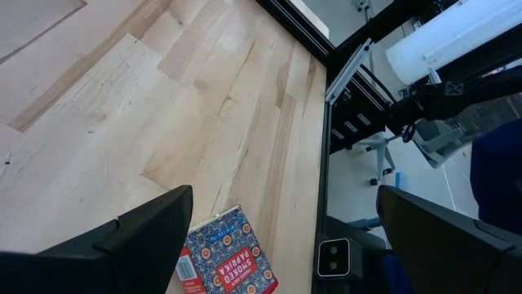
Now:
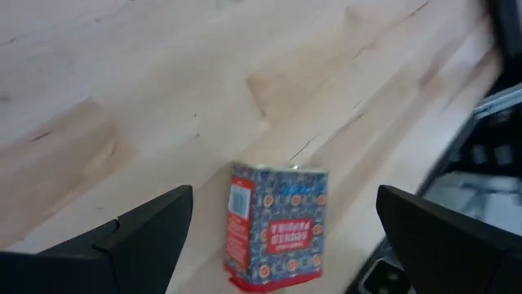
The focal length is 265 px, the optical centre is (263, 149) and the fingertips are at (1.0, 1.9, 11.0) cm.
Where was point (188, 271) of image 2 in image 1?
out of view
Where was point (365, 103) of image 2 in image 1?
[245, 139]
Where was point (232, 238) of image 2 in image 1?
out of view
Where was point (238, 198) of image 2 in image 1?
[183, 266]
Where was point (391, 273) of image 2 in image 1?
[331, 248]
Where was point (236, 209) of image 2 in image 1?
[185, 275]
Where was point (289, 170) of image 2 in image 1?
[211, 220]
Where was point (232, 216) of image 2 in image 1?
[186, 284]
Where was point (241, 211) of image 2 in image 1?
[190, 274]
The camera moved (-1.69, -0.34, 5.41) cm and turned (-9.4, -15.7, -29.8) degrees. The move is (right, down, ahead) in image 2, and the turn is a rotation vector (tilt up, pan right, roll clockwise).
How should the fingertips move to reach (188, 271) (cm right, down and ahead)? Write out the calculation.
In image 1: out of view, so can't triangulate
Estimated depth ~ 18.8 cm
Right of the camera = (x - centre x) * depth / focal length = (188 - 263) * 18.8 / 265 = -5.3 cm
Down from the camera = (y - centre y) * depth / focal length = (271 - 149) * 18.8 / 265 = 8.7 cm
From the fingertips = (right, down, depth) - fingertips = (-5.3, 8.7, 18.8) - (1.0, 1.9, 11.0) = (-6.3, 6.8, 7.8) cm
Between the fingers? no
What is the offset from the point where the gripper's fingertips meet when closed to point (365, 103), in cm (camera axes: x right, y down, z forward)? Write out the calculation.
In image 1: (245, 139)
Lens distortion: small
With the camera's turn undone = (245, 139) rotated by (9.4, 15.7, 29.8) degrees = (335, 107)
Parallax in x = 335 - 365 = -30 px
Pixels from centre = 335 - 263 = 72 px
Depth = (focal length * move right - pixels from centre * move ahead) / parallax = (265 * (-1.69) - 72 * 5.41) / (-30) = (-447.85 - 389.52) / (-30) = -837.37 / (-30) = 27.9 cm
Right of the camera = (x - centre x) * depth / focal length = (365 - 263) * 27.9 / 265 = 10.7 cm
Down from the camera = (y - centre y) * depth / focal length = (103 - 149) * 27.9 / 265 = -4.8 cm
From the fingertips = (right, down, depth) - fingertips = (10.7, -4.8, 27.9) - (1.0, 1.9, 11.0) = (9.7, -6.7, 16.9) cm
Between the fingers? no
